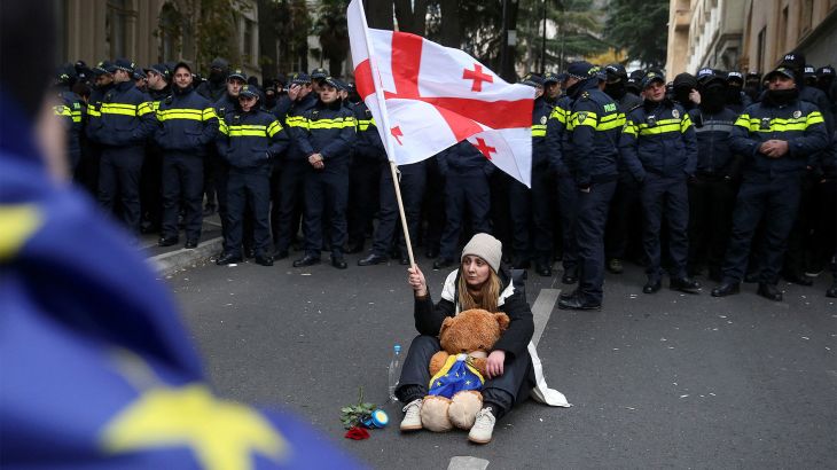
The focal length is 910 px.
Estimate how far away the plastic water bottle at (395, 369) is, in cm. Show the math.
Endpoints: (396, 343), (390, 402)
Physical span ≈ 37.5 cm
Span in pixels = √((396 − 390)² + (402 − 343)²) = 59 px
Depth = focal length × physical span / span in pixels = 910 × 37.5 / 59 = 578.4 cm
